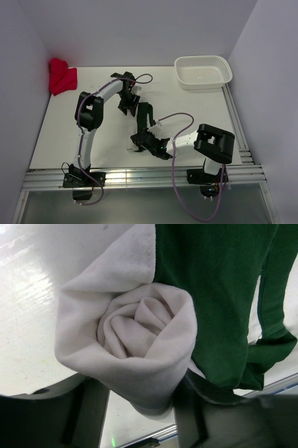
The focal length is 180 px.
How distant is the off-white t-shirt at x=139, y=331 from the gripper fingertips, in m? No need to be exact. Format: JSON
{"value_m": 0.05}
